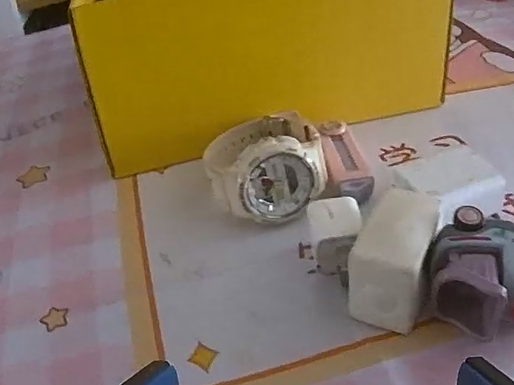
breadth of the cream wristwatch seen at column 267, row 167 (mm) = 63
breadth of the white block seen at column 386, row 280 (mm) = 30
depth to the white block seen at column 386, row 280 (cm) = 23
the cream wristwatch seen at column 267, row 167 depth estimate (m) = 0.28
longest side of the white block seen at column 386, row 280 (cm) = 6
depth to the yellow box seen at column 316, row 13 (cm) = 31
